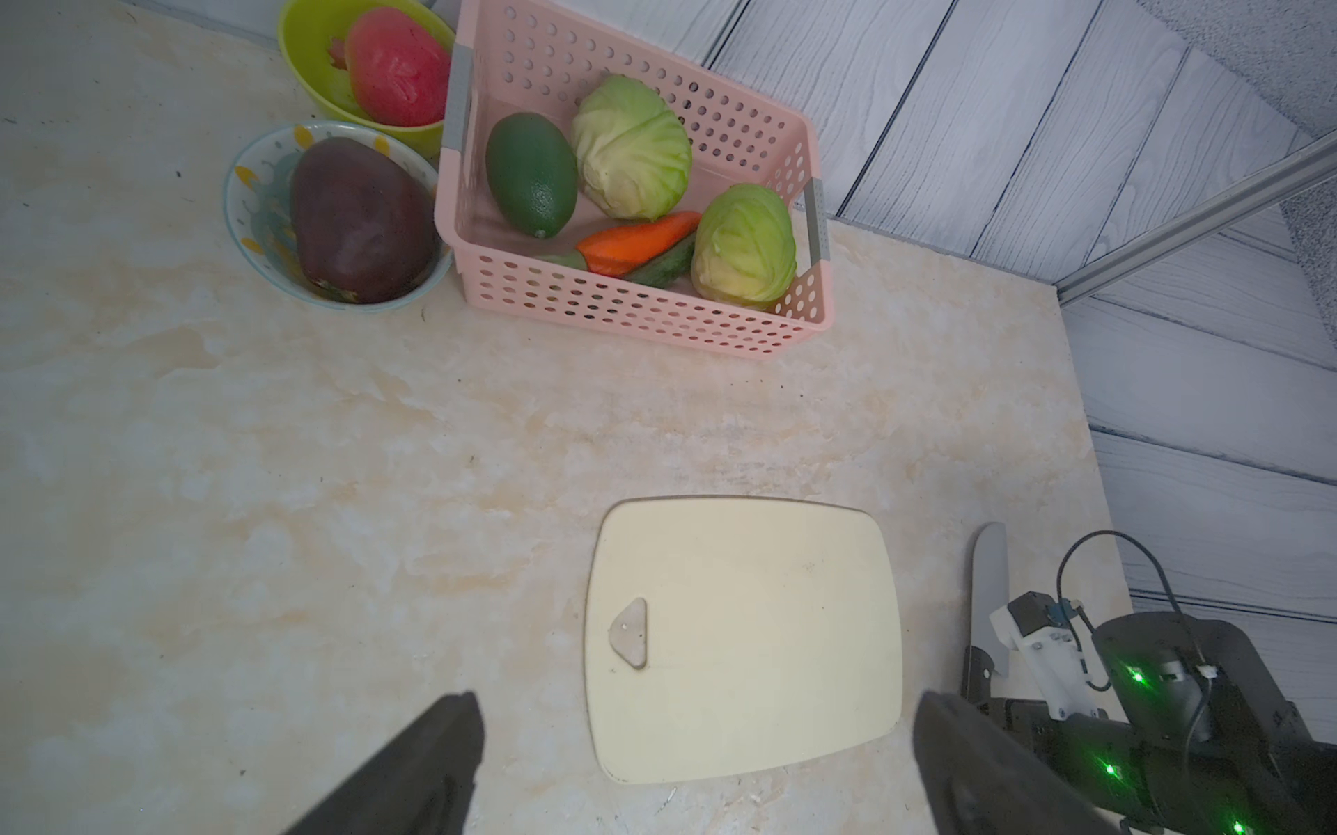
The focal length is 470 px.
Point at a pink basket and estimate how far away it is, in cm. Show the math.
Location: (531, 56)
Endpoints: (443, 144), (824, 212)
Span in the image = sqrt((824 - 443)**2 + (212 - 144)**2) = 387 px
Real span ~ 30.3 cm
Distance from the camera = focal length * real span / span in the image = 470 * 30.3 / 387 = 36.8 cm
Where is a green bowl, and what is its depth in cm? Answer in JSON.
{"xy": [299, 27], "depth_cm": 31.5}
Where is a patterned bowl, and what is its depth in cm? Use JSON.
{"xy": [257, 184], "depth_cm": 27.8}
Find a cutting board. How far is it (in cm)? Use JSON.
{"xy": [740, 607], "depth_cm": 38.1}
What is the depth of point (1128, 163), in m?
0.542
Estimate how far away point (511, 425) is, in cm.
34.5
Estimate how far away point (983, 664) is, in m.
0.425
